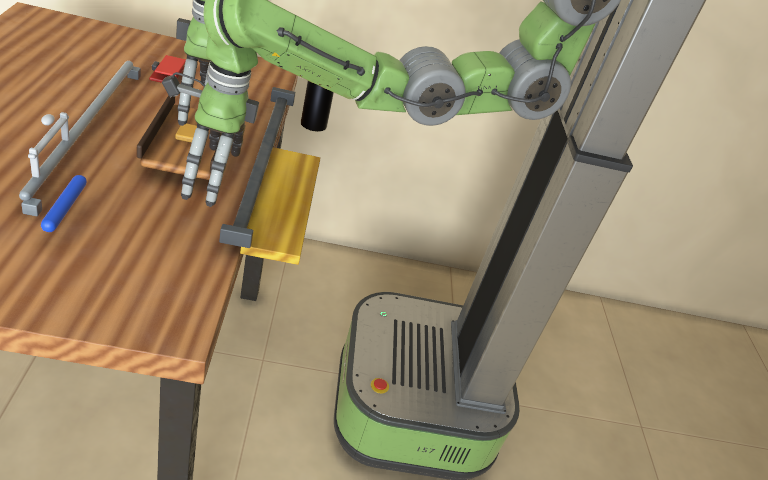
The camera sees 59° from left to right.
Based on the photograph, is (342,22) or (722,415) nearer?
(342,22)

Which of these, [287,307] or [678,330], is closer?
[287,307]

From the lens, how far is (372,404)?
1.643 metres

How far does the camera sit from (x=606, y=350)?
7.755ft

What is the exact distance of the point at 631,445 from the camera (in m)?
2.057

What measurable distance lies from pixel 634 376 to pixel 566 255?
3.622 feet

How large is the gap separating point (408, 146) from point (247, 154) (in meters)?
0.927

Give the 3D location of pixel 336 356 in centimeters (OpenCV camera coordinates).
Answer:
(-14.6, 35.7, 206.4)

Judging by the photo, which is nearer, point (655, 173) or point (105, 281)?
point (105, 281)

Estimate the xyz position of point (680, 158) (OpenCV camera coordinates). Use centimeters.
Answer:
(97.1, -26.7, 220.5)

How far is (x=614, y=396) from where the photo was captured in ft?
7.218

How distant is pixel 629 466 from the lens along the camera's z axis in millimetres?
1993

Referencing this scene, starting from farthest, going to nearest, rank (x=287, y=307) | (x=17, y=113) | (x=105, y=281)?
(x=287, y=307) > (x=17, y=113) > (x=105, y=281)

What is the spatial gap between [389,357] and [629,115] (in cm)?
88.5

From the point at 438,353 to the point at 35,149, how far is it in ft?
3.679

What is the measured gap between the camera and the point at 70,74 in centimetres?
144.9

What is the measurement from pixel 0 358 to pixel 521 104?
5.038 feet

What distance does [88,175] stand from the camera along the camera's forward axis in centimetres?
120.3

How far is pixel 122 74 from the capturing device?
1.427m

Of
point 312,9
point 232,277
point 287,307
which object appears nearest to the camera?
point 232,277

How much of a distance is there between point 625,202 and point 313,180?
1397 millimetres

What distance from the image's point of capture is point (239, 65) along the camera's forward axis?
0.926 meters

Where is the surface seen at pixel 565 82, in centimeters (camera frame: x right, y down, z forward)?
(28.3, -24.5, 105.0)
